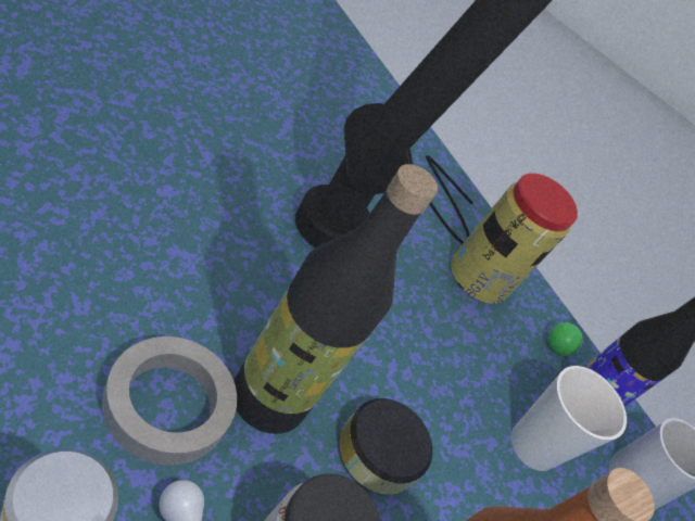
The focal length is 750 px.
Out of the ball at x=565, y=339 and the bottle at x=329, y=310, closest to the camera is the bottle.
Out of the surface at x=485, y=151 and the cup at x=556, y=429, closest to the camera is the cup at x=556, y=429.
Out of the surface at x=89, y=268 and the jar at x=514, y=238, closest to the camera is the surface at x=89, y=268.
